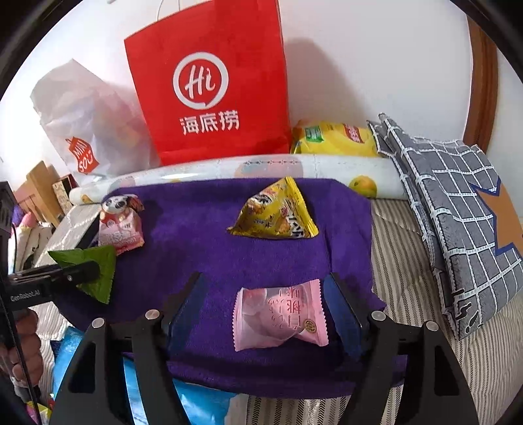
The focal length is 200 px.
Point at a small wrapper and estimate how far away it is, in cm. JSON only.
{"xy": [277, 213], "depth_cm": 17.6}
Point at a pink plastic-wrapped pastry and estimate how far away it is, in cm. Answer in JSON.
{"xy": [267, 316], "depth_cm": 12.2}
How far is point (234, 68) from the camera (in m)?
0.190
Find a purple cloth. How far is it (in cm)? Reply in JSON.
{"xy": [186, 219], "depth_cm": 23.5}
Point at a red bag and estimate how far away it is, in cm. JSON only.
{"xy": [209, 70], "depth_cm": 19.3}
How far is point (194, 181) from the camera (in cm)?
24.1
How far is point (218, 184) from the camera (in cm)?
23.6
